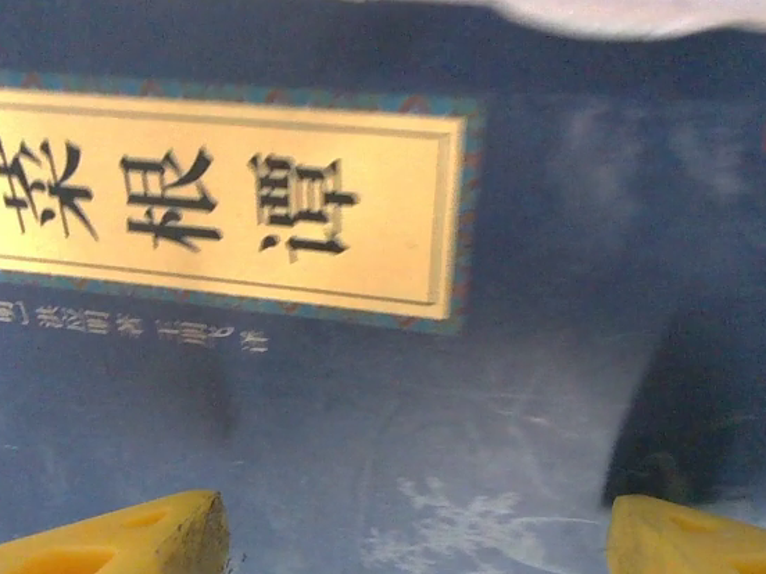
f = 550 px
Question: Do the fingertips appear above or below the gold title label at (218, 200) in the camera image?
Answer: Below.

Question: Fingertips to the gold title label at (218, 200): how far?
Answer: About 61 mm.

